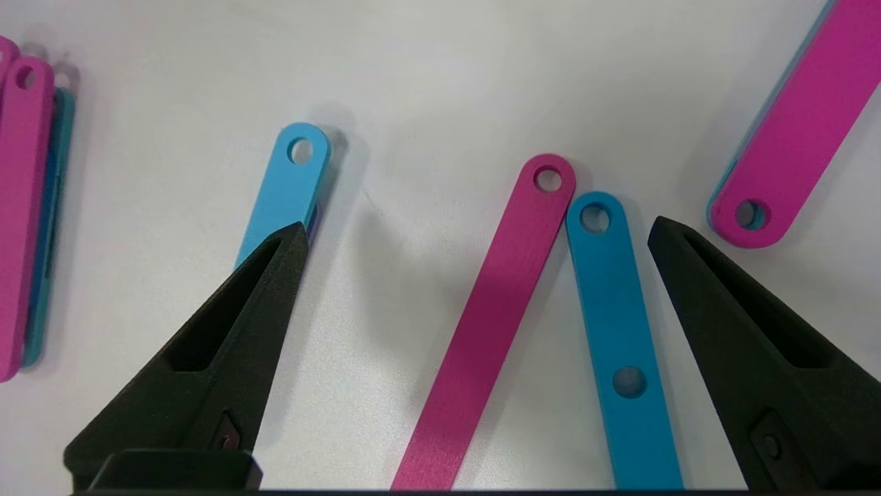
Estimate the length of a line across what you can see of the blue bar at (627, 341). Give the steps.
Physical size ≈ 1.9 cm
Edge pixels: (589, 349), (653, 336)
Apparent size = √((653 − 589)² + (349 − 336)²) = 65 px
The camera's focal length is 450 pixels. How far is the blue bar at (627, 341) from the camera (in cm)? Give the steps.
Distance = focal length × physical size ÷ apparent size = 450 × 1.9 ÷ 65 = 13.2 cm
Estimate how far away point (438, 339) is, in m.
0.151
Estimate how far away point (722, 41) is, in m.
0.142
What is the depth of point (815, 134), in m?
0.124
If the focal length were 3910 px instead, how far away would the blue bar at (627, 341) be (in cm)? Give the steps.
Distance = focal length × physical size ÷ apparent size = 3910 × 1.9 ÷ 65 = 114.3 cm
